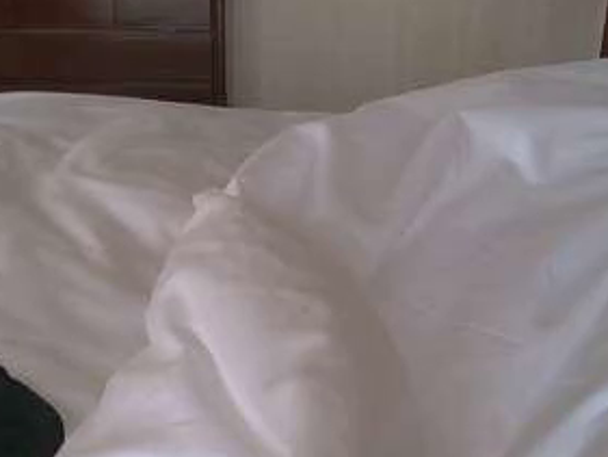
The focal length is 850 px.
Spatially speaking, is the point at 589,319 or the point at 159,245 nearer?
the point at 589,319

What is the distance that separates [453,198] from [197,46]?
2718mm

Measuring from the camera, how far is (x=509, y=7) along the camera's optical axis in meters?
3.60

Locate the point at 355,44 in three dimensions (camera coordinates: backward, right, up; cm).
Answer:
(-362.2, 21.4, 75.8)

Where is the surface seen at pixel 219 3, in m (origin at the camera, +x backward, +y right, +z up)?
(-3.125, -0.304, 0.802)

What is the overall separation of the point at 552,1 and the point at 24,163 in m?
2.92

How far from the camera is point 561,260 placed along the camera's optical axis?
1.621 feet

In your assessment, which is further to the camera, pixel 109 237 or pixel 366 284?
pixel 109 237

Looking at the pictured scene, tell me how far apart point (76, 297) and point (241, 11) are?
300.9cm

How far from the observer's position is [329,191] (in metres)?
0.51

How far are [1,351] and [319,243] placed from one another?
29.7 centimetres

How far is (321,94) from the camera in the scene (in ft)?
12.04

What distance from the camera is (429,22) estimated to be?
360.7 centimetres

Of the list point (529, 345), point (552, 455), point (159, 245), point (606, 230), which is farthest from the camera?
point (159, 245)

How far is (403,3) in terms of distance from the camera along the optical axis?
3582 millimetres

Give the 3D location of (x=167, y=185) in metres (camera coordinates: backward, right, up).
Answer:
(-1.038, -0.166, 0.051)

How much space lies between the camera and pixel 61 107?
1589mm

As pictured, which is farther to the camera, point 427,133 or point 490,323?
point 427,133

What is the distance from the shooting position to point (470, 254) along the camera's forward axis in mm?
488

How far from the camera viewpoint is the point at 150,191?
1.00 meters

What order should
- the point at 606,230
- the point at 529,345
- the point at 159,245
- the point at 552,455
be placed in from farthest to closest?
1. the point at 159,245
2. the point at 606,230
3. the point at 529,345
4. the point at 552,455

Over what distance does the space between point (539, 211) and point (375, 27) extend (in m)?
3.16

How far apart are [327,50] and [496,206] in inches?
124.19
